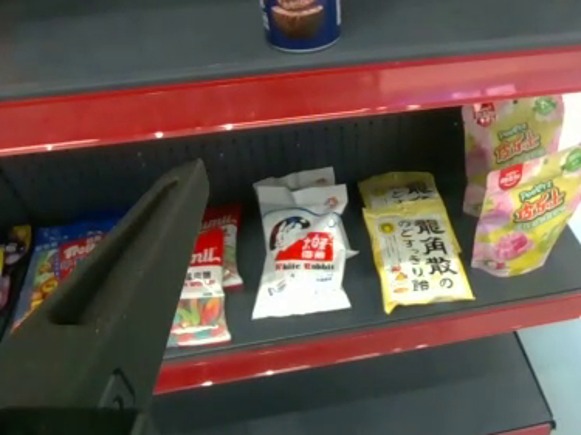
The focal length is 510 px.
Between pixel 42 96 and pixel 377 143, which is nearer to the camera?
pixel 42 96

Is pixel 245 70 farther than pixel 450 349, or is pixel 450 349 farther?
pixel 450 349

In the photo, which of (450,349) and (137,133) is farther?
(450,349)

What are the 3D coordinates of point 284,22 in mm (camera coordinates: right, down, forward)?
(-4, -153, 396)

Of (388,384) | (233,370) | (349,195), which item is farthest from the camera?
(388,384)

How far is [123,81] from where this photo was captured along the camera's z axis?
0.410 meters

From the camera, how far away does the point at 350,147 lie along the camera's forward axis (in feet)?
2.841

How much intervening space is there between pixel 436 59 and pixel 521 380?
0.892m

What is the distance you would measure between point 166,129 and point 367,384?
82.4 centimetres

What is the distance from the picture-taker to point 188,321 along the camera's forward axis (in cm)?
74.5

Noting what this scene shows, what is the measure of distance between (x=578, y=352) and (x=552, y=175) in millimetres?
860

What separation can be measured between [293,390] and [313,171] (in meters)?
0.509

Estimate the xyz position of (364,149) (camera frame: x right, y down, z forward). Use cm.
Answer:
(13.1, -11.8, 87.0)

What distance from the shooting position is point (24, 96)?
0.416m

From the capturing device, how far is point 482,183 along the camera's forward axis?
2.580 feet

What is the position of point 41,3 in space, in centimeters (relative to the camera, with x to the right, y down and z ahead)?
(-25.6, -22.2, 55.3)

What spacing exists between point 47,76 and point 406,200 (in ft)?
1.884

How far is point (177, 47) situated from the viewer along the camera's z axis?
44.7cm

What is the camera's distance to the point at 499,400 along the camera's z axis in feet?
3.359

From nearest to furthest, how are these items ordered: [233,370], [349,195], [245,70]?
[245,70]
[233,370]
[349,195]

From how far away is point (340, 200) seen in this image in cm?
80.1

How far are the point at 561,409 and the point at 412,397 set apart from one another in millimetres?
436

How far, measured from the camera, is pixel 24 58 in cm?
46.3
